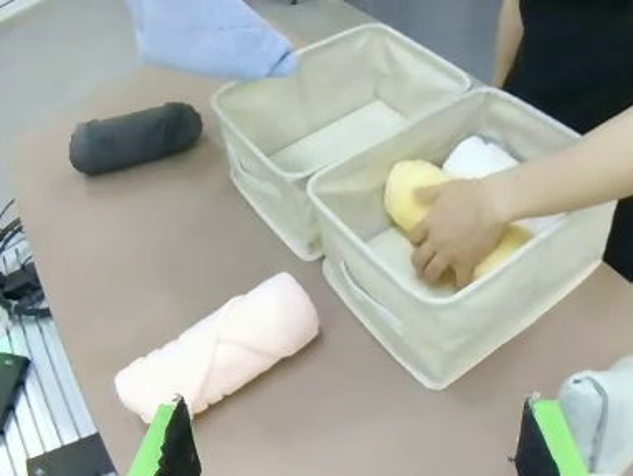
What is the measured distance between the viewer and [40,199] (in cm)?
90.4

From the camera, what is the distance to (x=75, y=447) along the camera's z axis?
75.3cm

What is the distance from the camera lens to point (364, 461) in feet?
1.836

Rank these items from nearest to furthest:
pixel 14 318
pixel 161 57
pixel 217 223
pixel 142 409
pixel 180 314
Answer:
pixel 142 409
pixel 161 57
pixel 180 314
pixel 217 223
pixel 14 318

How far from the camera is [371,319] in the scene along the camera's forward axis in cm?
64.2

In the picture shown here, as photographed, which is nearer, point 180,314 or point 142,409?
point 142,409

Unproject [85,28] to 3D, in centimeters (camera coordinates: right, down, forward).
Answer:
(-138.8, -124.8, 327.3)

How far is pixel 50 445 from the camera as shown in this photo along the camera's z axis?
773 millimetres

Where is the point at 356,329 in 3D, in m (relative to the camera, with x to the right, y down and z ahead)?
(0.044, 0.102, 0.663)

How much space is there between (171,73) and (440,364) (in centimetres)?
78.2

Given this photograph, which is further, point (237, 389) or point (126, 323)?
point (126, 323)

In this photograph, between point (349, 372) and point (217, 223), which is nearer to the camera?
point (349, 372)

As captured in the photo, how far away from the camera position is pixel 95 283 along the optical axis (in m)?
0.766

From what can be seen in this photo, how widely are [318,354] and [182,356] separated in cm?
15.1

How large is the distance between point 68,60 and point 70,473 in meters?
2.852

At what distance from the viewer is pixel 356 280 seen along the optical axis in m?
0.616

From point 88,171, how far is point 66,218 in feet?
0.271

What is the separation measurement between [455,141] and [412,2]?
8.074 ft

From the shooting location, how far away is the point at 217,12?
0.584 metres

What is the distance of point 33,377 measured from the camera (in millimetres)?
856

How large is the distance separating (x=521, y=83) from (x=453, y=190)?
335mm

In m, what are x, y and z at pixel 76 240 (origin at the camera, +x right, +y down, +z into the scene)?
(-0.348, 0.002, 0.827)

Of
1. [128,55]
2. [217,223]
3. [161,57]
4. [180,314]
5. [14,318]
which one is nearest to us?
[161,57]
